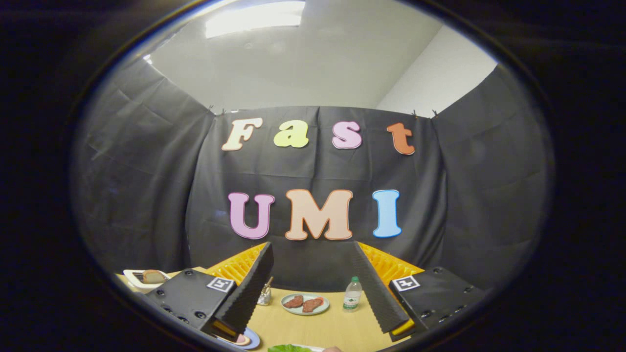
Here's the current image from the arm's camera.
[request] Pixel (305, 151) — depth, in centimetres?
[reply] That's 97.0 centimetres.
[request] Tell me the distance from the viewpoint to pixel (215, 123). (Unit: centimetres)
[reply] Looks like 107.9 centimetres.
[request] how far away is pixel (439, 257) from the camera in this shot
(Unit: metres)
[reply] Its depth is about 0.706 metres.
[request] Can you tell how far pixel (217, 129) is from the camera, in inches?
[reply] Maybe 41.6 inches.
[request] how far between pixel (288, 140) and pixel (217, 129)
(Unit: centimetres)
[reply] Around 65.3 centimetres.
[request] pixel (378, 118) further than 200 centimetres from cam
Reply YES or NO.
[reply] NO
